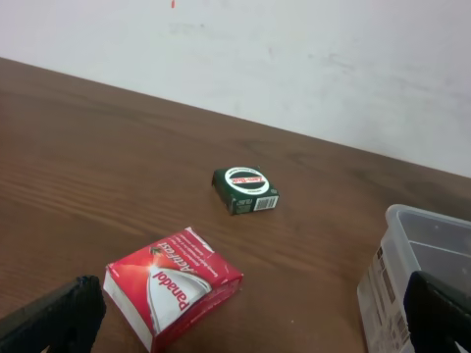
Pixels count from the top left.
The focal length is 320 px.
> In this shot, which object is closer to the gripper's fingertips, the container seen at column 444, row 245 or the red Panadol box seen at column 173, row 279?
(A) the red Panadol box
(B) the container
(A)
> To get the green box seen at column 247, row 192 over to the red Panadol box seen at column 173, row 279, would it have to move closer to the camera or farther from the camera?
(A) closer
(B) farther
(A)
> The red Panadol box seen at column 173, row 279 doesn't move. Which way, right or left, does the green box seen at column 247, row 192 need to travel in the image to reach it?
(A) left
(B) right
(A)
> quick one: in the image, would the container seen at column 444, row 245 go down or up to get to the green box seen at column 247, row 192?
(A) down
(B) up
(B)
